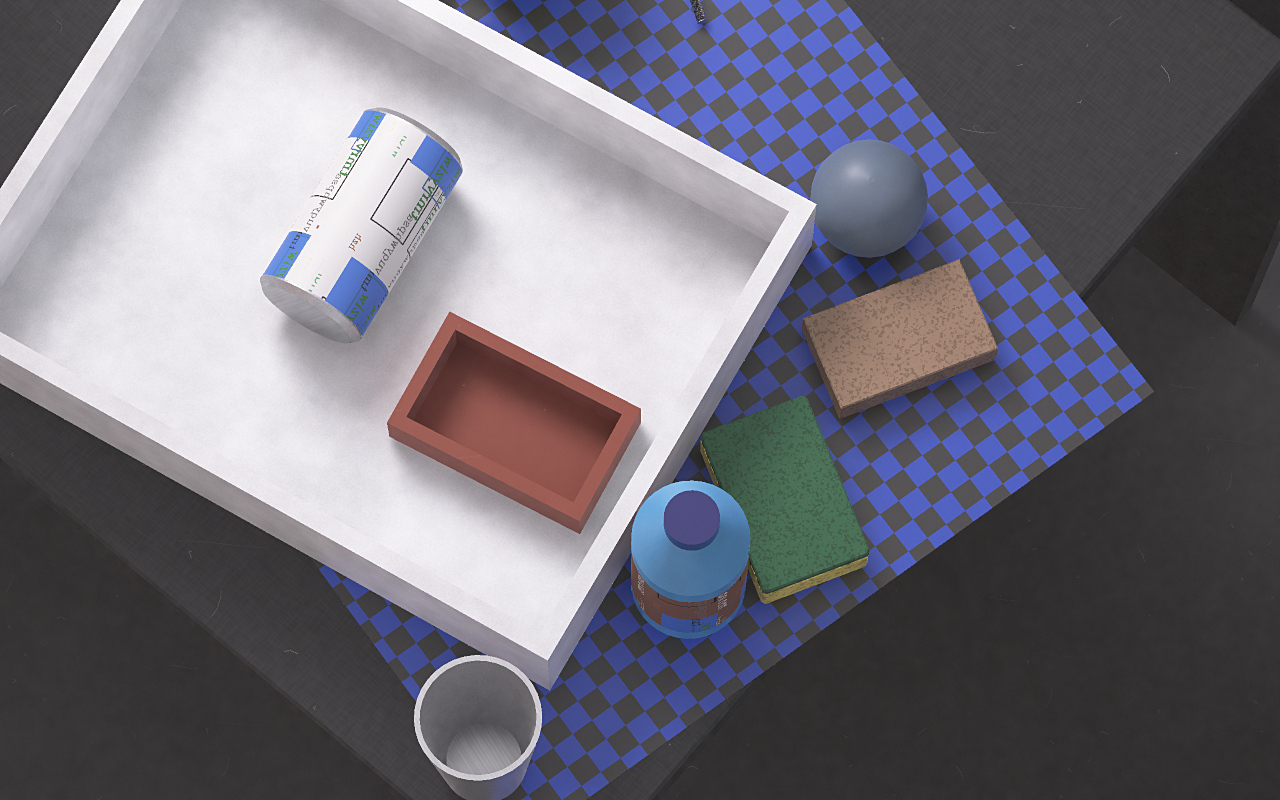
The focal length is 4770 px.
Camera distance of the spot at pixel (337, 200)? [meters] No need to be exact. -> Roughly 2.7 metres.
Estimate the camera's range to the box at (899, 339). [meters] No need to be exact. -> I'd say 2.7 metres.
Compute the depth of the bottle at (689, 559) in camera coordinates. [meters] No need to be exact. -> About 2.6 metres.
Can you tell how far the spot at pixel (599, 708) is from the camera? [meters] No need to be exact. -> The spot at pixel (599, 708) sits about 2.7 metres away.
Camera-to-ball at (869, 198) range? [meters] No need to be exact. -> It's about 2.7 metres away.
